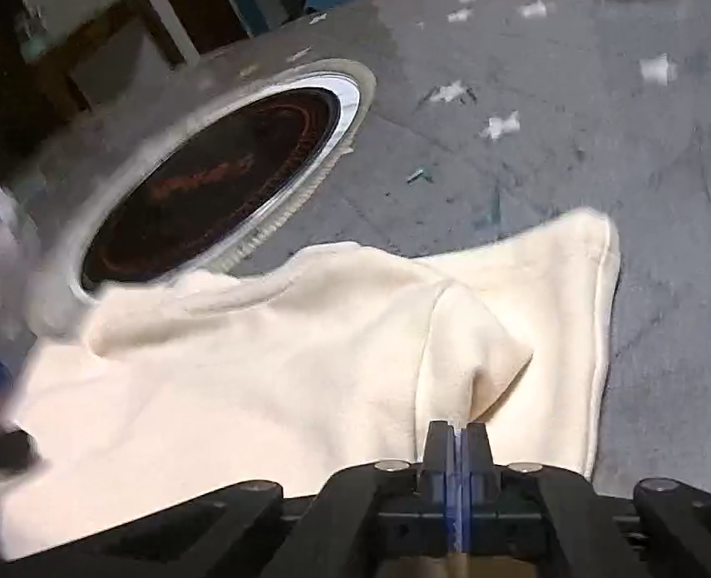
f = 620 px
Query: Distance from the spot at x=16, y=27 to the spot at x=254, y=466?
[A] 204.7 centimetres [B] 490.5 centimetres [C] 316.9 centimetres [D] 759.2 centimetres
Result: C
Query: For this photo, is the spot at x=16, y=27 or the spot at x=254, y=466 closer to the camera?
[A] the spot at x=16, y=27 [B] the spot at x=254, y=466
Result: B
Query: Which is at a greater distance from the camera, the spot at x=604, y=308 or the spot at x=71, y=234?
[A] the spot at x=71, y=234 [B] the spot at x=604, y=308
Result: A
